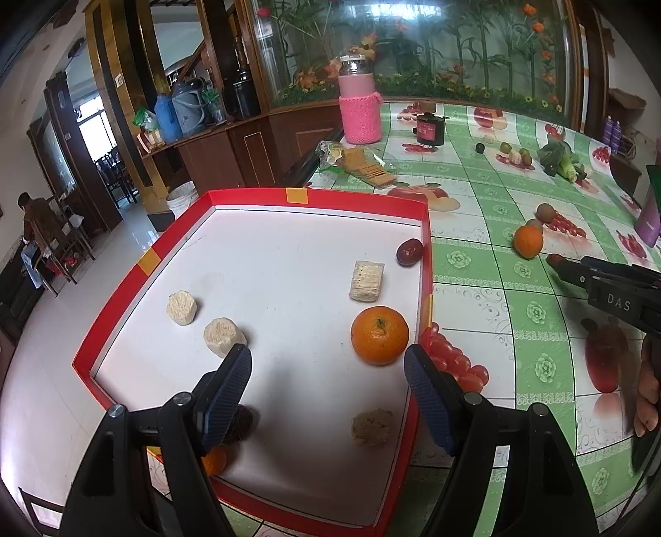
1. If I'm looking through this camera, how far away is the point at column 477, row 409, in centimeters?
6.3
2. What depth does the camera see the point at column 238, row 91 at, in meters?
1.036
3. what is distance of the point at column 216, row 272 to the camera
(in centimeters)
22.1
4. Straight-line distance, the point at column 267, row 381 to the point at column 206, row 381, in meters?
0.074
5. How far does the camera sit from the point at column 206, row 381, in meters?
0.080
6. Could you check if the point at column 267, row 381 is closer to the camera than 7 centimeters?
no
